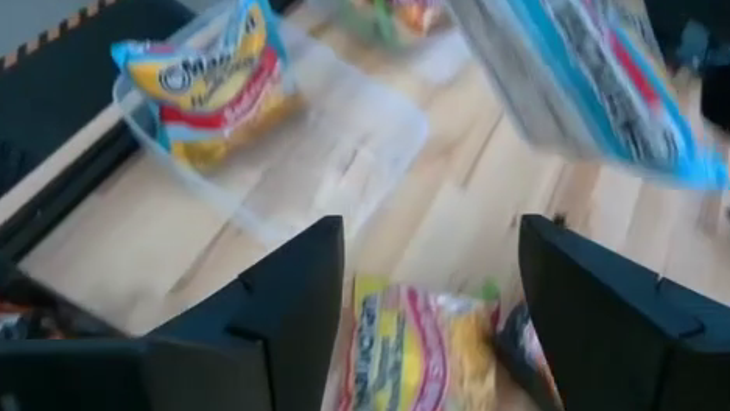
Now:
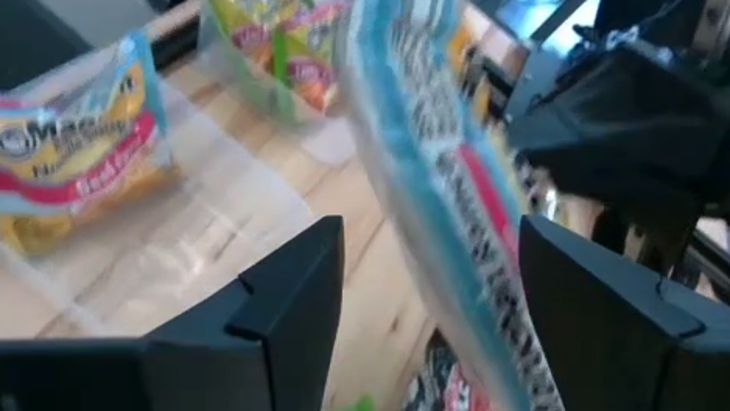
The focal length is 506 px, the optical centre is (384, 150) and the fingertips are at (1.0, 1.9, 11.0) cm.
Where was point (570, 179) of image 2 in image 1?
[659, 0]
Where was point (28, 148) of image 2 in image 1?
[185, 83]
